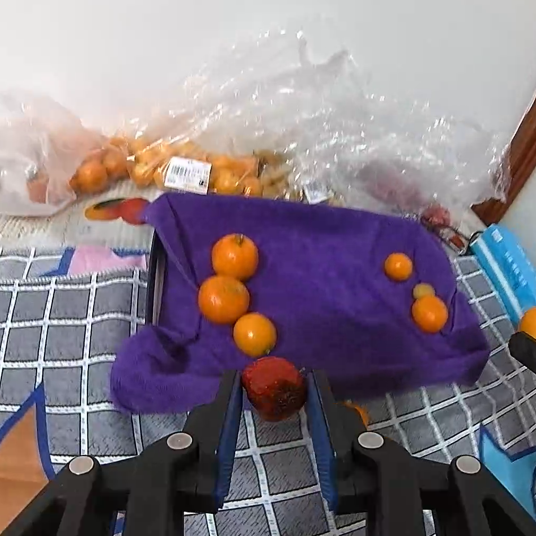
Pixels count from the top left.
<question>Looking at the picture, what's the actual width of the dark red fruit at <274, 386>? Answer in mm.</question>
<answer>21 millimetres</answer>
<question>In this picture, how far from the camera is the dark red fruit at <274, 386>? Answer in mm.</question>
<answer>114 millimetres</answer>
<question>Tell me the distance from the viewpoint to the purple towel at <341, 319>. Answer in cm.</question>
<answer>30.4 centimetres</answer>
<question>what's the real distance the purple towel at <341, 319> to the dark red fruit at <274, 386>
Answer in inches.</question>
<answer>7.9 inches</answer>
